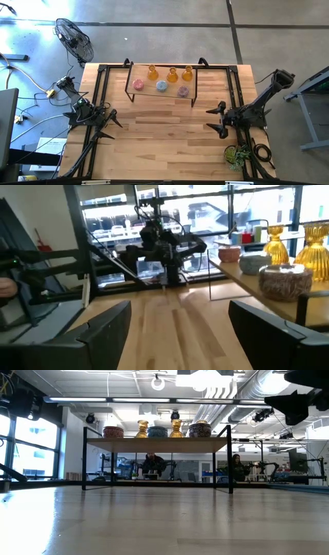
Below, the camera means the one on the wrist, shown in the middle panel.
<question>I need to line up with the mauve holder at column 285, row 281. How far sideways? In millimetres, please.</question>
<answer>right 135</answer>
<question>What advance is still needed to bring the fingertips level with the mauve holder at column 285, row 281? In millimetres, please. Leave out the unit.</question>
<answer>94</answer>
